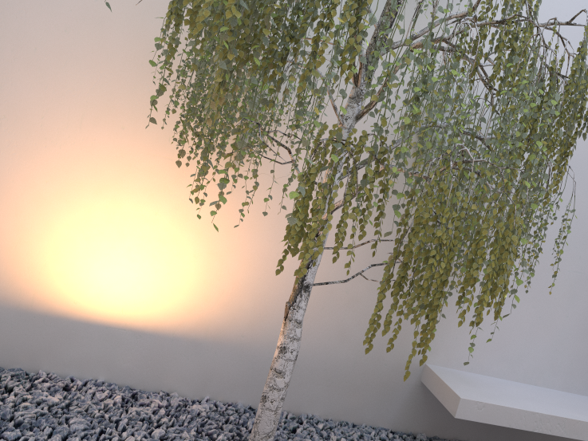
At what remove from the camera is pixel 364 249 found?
372cm

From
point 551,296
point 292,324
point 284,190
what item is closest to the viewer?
point 284,190

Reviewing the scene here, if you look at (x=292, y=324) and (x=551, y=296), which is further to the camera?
(x=551, y=296)

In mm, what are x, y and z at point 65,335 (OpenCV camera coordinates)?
(-1059, 570, 3651)

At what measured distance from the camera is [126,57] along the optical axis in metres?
3.61

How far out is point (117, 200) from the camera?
364cm

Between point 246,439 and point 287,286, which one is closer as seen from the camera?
point 246,439

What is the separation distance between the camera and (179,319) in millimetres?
3679

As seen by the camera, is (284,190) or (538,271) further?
(538,271)

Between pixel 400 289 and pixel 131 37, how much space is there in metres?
2.01

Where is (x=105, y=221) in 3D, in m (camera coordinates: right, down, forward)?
(-0.88, 0.02, 3.64)

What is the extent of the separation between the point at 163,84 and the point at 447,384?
6.40 feet

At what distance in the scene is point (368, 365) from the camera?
3752 mm

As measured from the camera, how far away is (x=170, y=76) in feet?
10.8

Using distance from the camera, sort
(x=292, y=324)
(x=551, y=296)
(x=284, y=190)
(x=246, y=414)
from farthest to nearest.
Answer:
(x=551, y=296) → (x=246, y=414) → (x=292, y=324) → (x=284, y=190)

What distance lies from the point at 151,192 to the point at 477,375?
2.01m

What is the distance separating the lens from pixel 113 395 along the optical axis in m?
3.46

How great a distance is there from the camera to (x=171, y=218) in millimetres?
3656

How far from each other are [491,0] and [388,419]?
7.69 feet

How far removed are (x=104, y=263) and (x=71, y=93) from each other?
0.81 metres

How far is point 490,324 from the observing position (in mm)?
3788

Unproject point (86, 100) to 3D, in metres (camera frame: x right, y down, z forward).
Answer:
(-0.94, -0.55, 3.61)

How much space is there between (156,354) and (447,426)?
1.64m
